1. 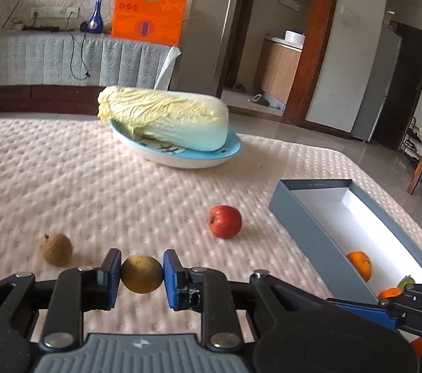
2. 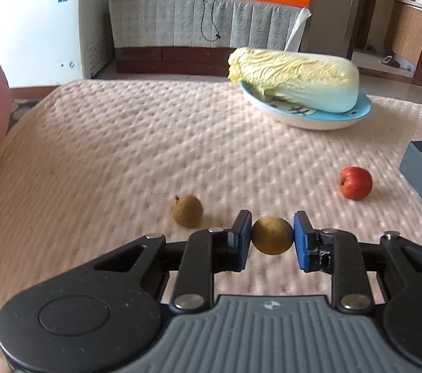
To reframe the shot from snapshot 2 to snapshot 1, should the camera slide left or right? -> Right
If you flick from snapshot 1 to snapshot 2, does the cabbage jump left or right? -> Right
